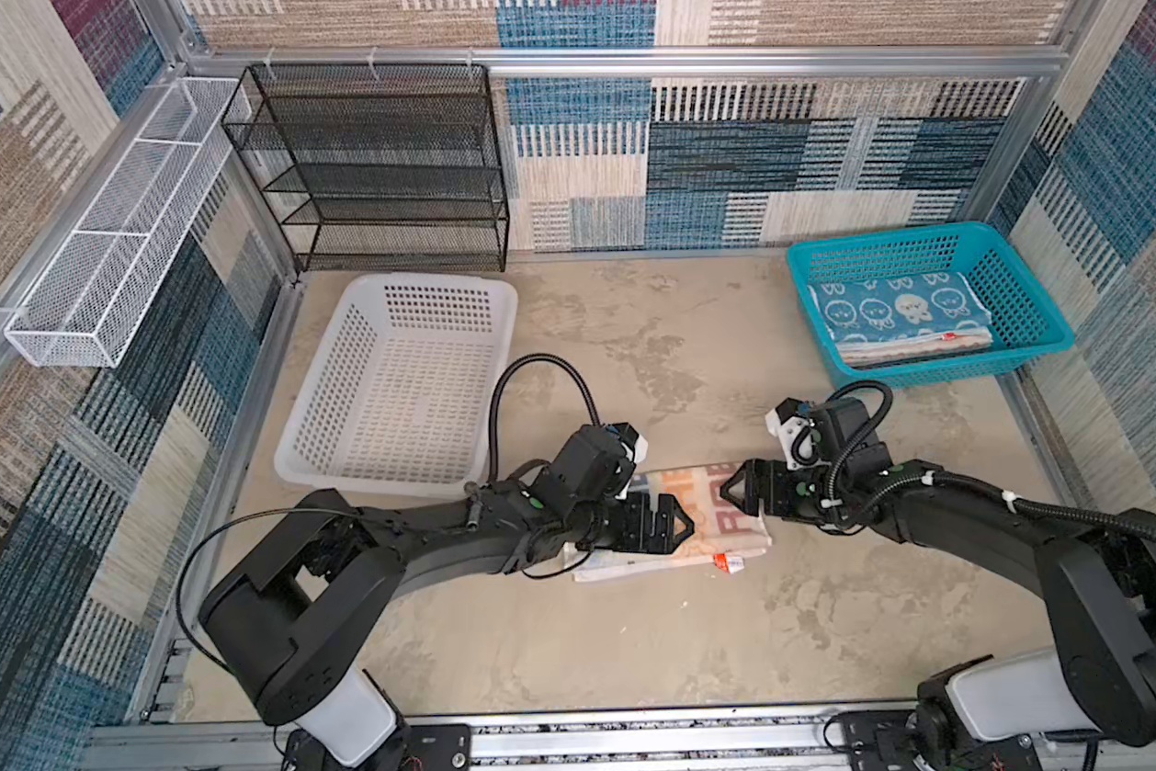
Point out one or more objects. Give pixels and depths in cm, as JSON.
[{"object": "blue bunny pattern towel", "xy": [911, 312], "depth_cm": 109.9}, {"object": "teal plastic basket", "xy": [1025, 323], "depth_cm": 104.3}, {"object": "black wire shelf rack", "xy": [363, 165], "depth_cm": 111.9}, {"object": "white wire mesh tray", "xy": [172, 161], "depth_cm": 87.1}]
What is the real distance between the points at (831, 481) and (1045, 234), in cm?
60.4
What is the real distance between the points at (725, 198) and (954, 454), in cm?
52.8
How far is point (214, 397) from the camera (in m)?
1.03
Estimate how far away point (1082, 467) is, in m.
0.97
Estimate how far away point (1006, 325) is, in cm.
107.7
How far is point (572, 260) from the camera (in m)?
1.25
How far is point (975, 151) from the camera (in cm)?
111.6
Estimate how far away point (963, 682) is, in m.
0.63
